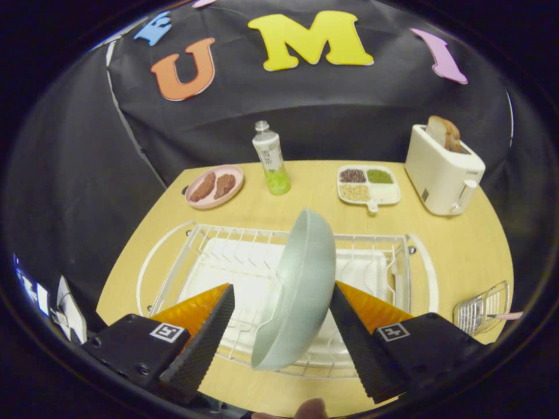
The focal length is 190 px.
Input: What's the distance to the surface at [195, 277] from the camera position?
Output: The surface at [195, 277] sits about 0.339 meters away.
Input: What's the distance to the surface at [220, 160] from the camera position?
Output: The surface at [220, 160] sits about 0.768 meters away.
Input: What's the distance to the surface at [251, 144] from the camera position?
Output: The surface at [251, 144] sits about 0.672 meters away.
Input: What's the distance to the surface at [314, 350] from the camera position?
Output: The surface at [314, 350] sits about 0.195 meters away.
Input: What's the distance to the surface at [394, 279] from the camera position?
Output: The surface at [394, 279] sits about 0.264 meters away.
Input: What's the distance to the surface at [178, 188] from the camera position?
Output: The surface at [178, 188] sits about 0.679 meters away.
